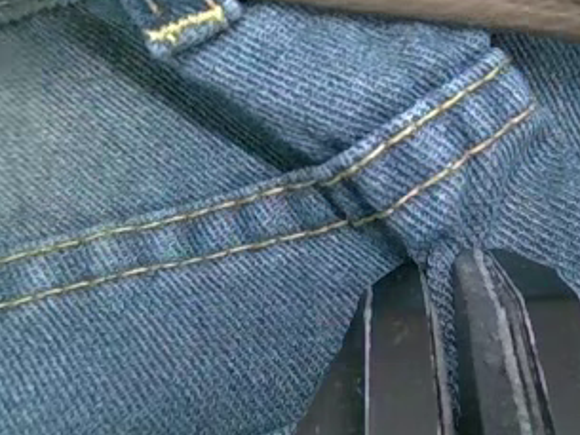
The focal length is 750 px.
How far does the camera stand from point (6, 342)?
0.111 meters

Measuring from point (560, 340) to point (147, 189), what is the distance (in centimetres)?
6.4

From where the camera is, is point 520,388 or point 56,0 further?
point 56,0

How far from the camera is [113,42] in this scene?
0.113 metres

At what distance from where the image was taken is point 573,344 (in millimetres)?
67

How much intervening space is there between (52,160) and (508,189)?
0.066 m

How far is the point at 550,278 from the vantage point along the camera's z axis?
8.2cm

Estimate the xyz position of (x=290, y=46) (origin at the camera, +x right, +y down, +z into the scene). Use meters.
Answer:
(0.000, -0.021, 0.094)

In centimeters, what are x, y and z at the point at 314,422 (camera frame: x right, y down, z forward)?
(0.2, 1.8, 6.6)

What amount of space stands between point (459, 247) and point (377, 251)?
0.011 metres

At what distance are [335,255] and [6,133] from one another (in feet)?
0.178

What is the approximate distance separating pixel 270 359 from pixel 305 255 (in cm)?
1.5

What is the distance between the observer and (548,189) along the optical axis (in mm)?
97

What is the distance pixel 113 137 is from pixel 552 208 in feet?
0.207

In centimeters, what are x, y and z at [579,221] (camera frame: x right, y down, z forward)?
(3.9, 0.0, 9.7)

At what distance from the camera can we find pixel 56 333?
10.9 centimetres

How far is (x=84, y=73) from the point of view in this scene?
0.115 metres

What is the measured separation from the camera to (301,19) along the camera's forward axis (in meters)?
0.094

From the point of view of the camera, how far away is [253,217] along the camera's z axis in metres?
0.103

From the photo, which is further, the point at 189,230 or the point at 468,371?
the point at 189,230
